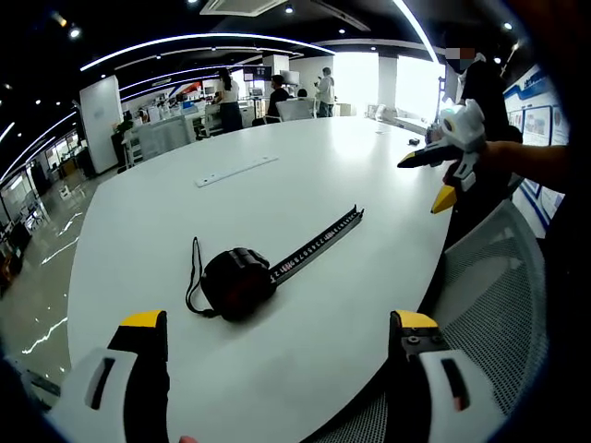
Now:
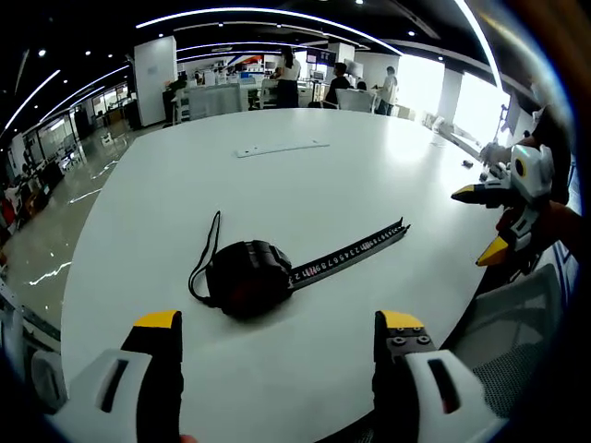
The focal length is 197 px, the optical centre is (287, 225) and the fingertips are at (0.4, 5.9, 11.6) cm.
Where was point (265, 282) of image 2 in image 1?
[252, 280]
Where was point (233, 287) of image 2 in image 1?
[226, 291]
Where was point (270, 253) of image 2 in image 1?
[249, 255]
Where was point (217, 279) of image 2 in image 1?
[211, 287]
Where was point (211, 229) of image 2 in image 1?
[192, 253]
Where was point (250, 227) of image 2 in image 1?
[226, 244]
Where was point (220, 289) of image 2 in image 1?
[215, 295]
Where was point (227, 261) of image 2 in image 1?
[217, 269]
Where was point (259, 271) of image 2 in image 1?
[245, 270]
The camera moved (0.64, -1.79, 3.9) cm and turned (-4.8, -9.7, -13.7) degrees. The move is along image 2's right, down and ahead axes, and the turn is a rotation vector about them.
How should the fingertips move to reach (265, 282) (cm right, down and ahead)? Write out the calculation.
In image 1: (252, 280)
Lens distortion: small
Corrected for the turn = (252, 280) rotated by (4.8, 9.7, 13.7) degrees = (276, 256)
Disparity in y = 256 - 282 = -26 px
Pixels from centre = 256 - 225 = 31 px
Depth = (focal length * move down - pixels from centre * move ahead) / disparity = (197 * (-1.79) - 31 * 3.9) / (-26) = (-352.63 - 120.9) / (-26) = -473.53 / (-26) = 18.2 cm
Right of the camera ≈ -2.1 cm
Down from the camera ≈ 5.5 cm
From the fingertips = (right, down, depth) - fingertips = (-2.1, 5.5, 18.2) - (0.4, 5.9, 11.6) = (-2.5, -0.4, 6.6) cm
Is that point where the fingertips would close? no
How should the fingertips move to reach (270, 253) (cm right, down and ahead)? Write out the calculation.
In image 1: (249, 255)
Lens distortion: small
Corrected for the turn = (249, 255) rotated by (4.8, 9.7, 13.7) degrees = (279, 232)
Disparity in y = 232 - 253 = -21 px
Pixels from centre = 232 - 225 = 7 px
Depth = (focal length * move down - pixels from centre * move ahead) / disparity = (197 * (-1.79) - 7 * 3.9) / (-21) = (-352.63 - 27.3) / (-21) = -379.93 / (-21) = 18.1 cm
Right of the camera = (x - centre x) * depth / focal length = (270 - 287) * 18.1 / 197 = -1.6 cm
Down from the camera = (y - centre y) * depth / focal length = (253 - 225) * 18.1 / 197 = 2.6 cm
From the fingertips = (right, down, depth) - fingertips = (-1.6, 2.6, 18.1) - (0.4, 5.9, 11.6) = (-2.0, -3.3, 6.5) cm
Is that point where the fingertips would close? no
